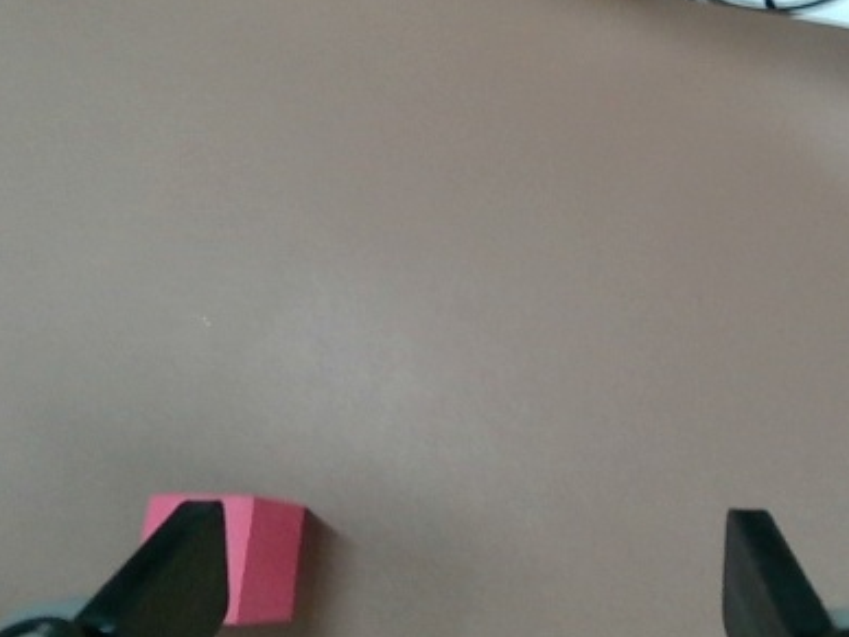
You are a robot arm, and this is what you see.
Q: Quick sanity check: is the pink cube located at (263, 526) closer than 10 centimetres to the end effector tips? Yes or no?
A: No
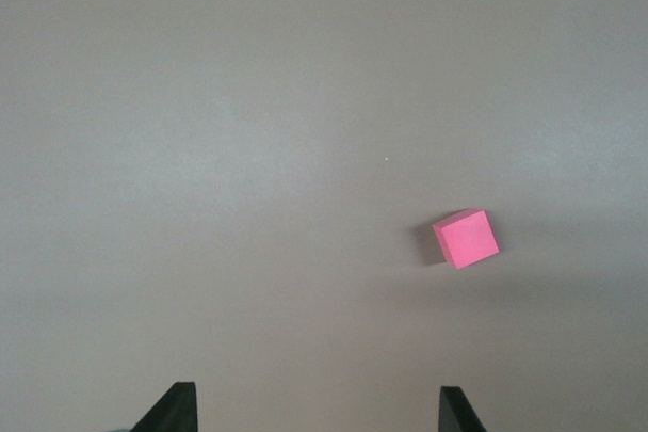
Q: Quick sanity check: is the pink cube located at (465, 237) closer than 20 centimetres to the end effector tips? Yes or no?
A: No
